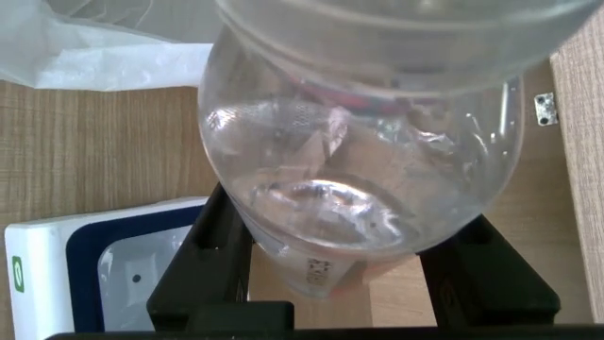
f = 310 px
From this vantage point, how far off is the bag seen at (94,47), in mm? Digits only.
181
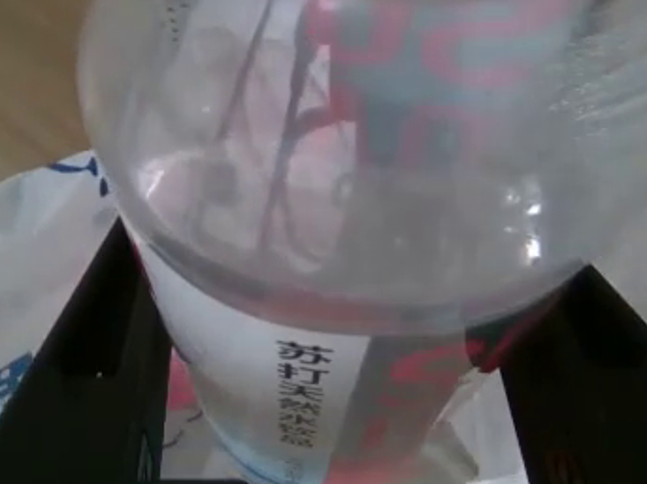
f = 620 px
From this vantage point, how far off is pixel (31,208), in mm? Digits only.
139
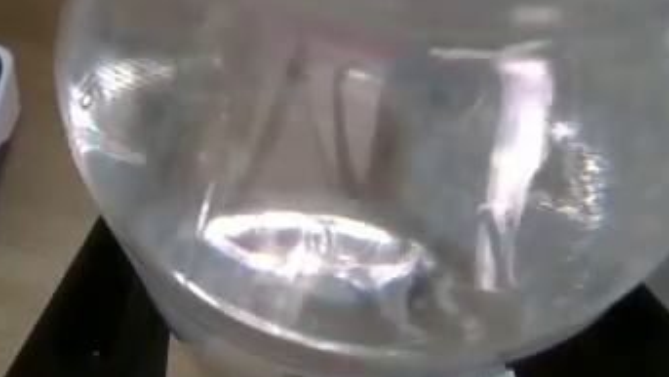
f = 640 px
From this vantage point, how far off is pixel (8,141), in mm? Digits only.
371
